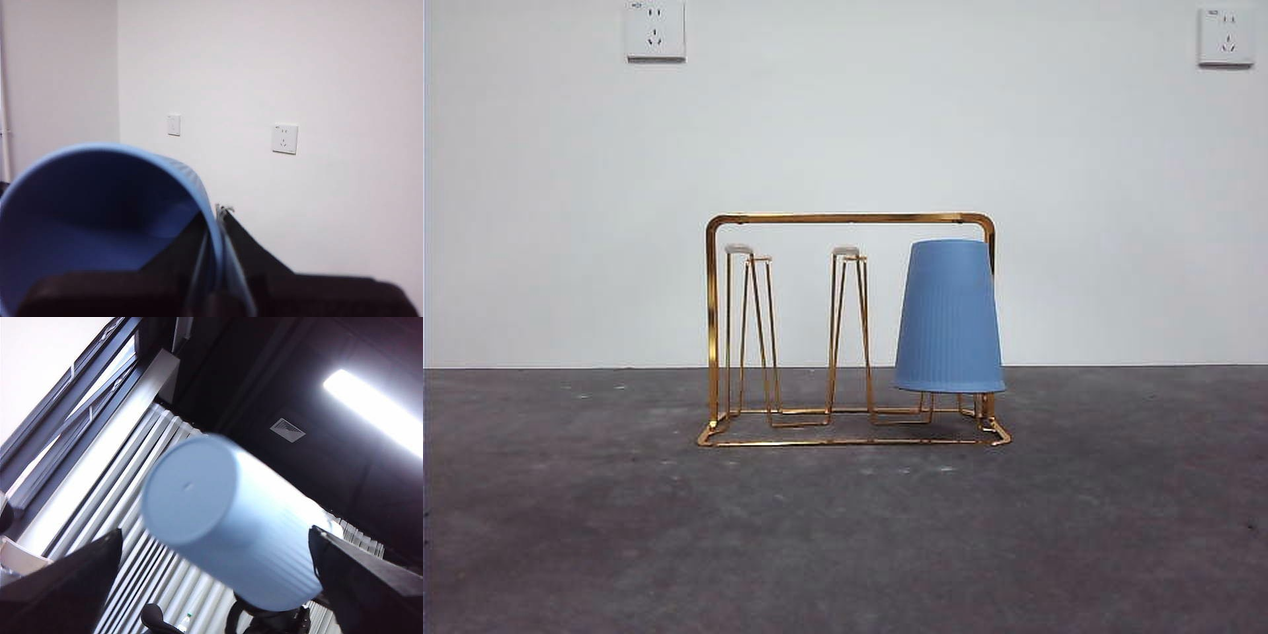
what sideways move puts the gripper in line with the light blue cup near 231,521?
Right 0.3 inches

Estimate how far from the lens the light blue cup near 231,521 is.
~5.6 inches

